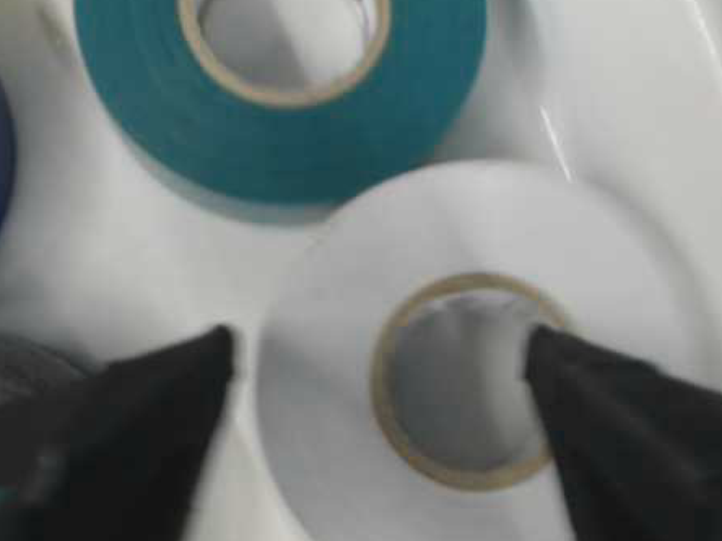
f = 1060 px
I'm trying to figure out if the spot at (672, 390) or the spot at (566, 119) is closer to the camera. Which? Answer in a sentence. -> The spot at (672, 390) sits closer.
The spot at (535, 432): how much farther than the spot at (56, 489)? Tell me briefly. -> Around 10.1 centimetres, I think.
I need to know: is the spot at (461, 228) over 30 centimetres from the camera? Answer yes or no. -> No
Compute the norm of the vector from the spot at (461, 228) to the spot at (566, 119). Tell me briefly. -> Around 4.1 centimetres, point to point.
